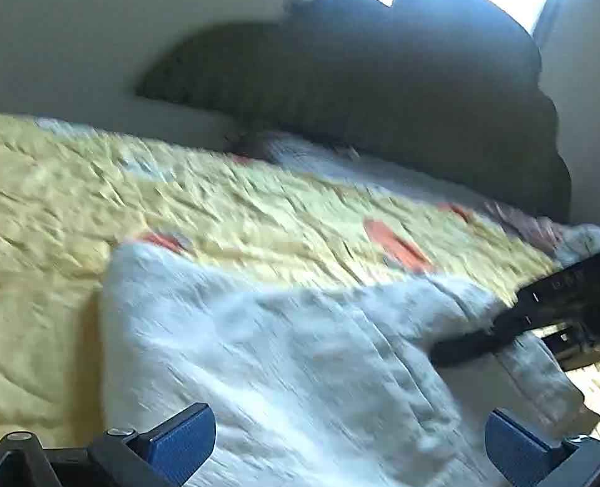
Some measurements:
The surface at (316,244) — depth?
Roughly 51.8 centimeters.

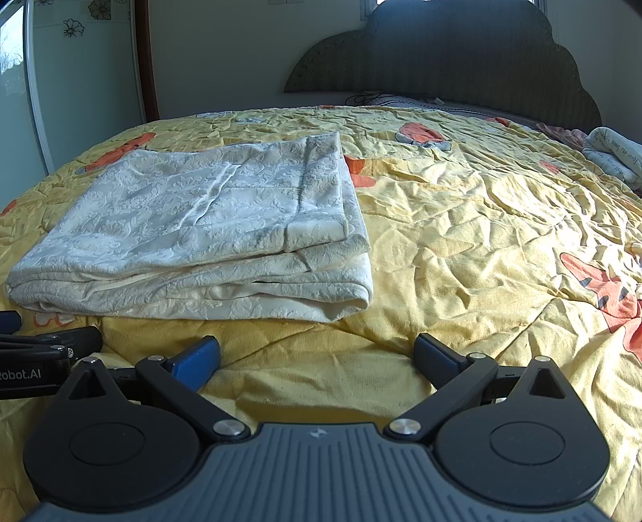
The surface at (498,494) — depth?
Roughly 3.3 centimeters.

